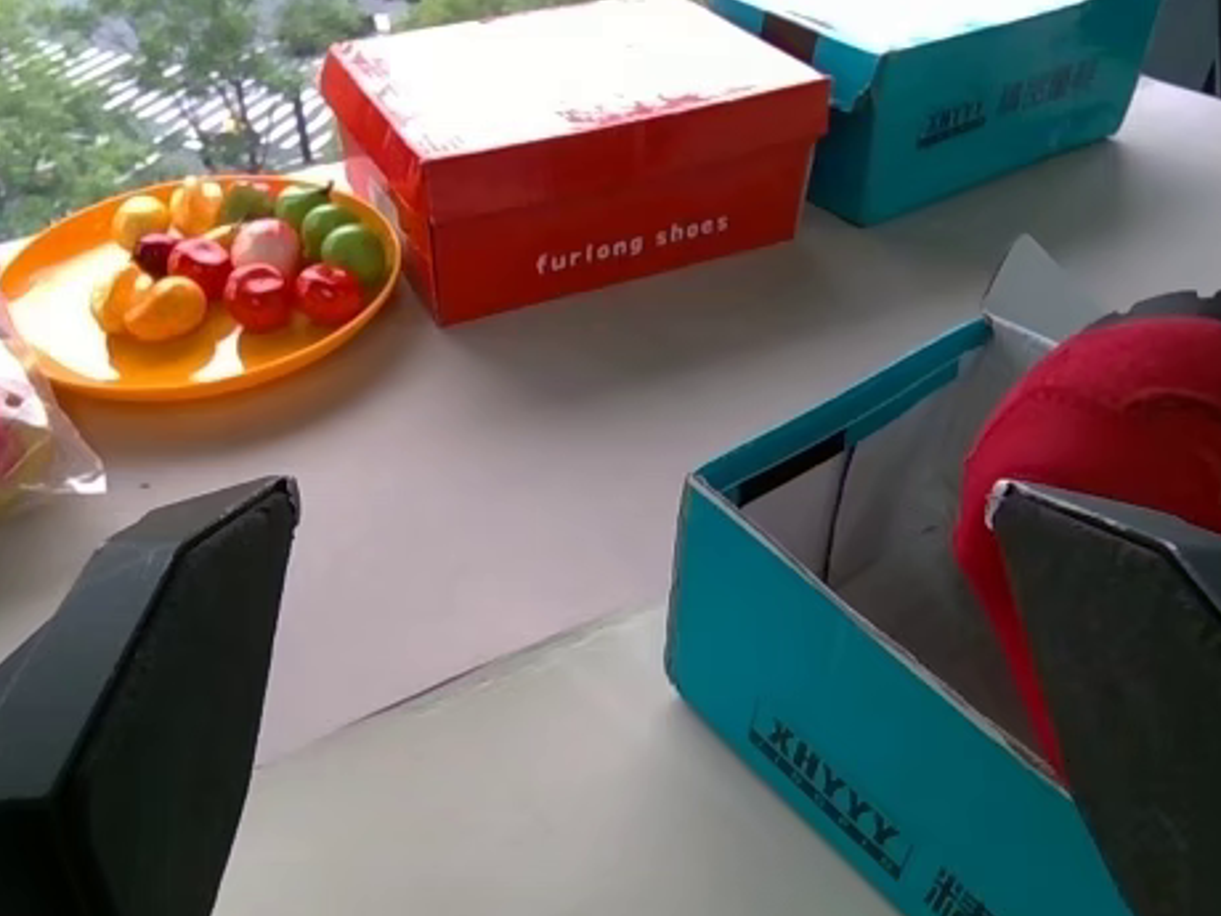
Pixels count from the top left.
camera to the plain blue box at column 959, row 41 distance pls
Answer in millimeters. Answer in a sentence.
From where the picture was taken, the plain blue box at column 959, row 41 is about 525 mm away.

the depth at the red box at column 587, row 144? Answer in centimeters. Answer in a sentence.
The red box at column 587, row 144 appears at a camera distance of 46.4 cm.

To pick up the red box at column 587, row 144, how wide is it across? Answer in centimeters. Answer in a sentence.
From the image, the width of the red box at column 587, row 144 is estimated at 22.2 cm.

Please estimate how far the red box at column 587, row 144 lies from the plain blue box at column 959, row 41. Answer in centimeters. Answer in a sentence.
Measured point to point, the red box at column 587, row 144 and the plain blue box at column 959, row 41 are 21.0 cm apart.

